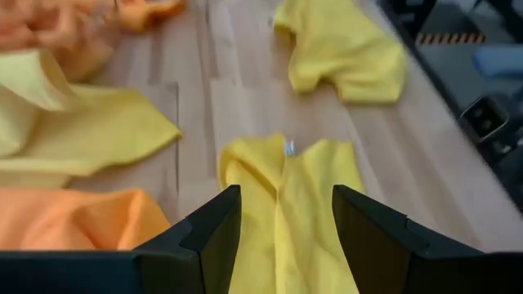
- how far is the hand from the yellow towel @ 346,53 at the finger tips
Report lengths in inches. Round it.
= 12
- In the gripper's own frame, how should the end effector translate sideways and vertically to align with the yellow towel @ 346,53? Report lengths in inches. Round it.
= right 4, up 2
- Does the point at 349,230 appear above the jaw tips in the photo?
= no
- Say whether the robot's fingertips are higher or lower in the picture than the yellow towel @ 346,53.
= lower
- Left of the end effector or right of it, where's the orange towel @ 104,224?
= left
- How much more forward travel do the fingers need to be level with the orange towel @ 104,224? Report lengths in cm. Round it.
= 10
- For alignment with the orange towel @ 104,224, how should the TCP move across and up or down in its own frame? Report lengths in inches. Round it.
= left 6, down 3
